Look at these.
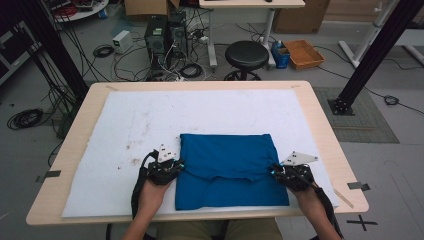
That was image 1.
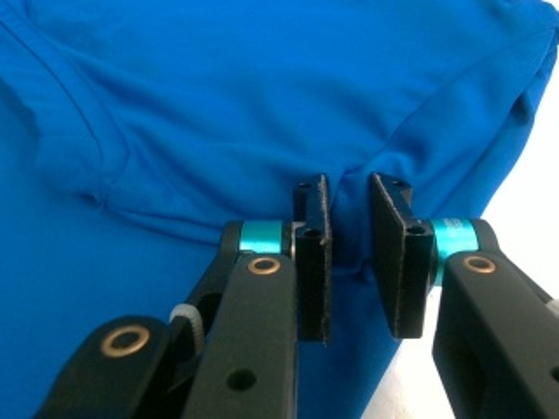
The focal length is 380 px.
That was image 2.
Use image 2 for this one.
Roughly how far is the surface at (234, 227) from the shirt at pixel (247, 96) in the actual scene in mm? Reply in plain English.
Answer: 83 mm
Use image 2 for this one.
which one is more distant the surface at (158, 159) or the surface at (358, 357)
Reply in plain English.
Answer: The surface at (158, 159) sits farther back.
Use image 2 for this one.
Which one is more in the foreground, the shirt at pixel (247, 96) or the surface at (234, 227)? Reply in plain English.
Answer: I'd say the surface at (234, 227).
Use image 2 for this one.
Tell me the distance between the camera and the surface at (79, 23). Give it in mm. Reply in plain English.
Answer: It's roughly 180 mm from the lens.
